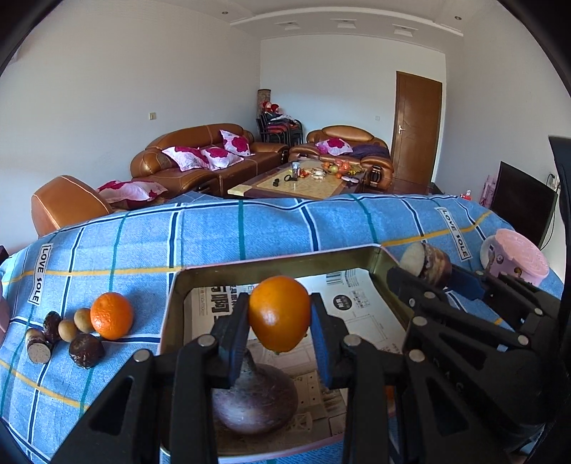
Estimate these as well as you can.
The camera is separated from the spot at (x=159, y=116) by 200 centimeters.
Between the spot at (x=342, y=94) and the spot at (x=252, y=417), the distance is 436 centimeters.
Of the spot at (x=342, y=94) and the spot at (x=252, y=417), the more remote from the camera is the spot at (x=342, y=94).
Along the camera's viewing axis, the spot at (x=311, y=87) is 331 centimeters out.
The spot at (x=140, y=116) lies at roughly 177 centimeters from the camera.
